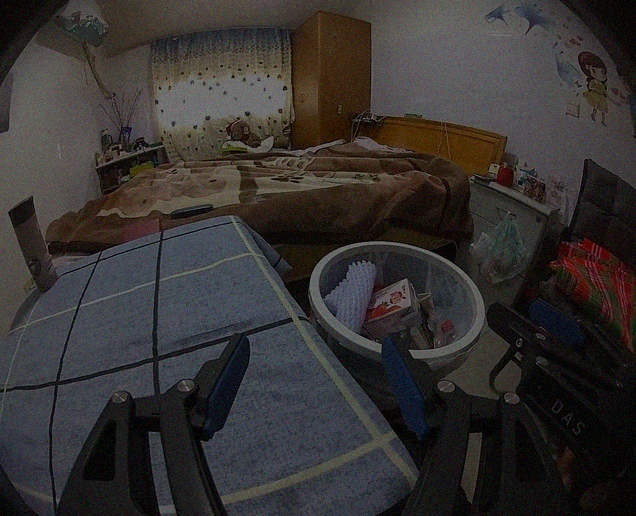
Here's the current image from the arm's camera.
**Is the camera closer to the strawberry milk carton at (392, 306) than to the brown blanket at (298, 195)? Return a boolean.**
true

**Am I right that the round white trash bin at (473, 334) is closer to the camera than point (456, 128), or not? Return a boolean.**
true

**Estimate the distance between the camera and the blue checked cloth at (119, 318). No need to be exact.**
9 inches

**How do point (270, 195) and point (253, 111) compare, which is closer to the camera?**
point (270, 195)

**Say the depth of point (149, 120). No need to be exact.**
67 inches

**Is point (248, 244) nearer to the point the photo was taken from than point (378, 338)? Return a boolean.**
false

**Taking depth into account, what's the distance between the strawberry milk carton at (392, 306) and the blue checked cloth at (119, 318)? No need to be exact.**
14 inches

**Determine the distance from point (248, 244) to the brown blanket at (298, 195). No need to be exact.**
15 inches

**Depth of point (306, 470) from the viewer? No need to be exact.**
5 inches

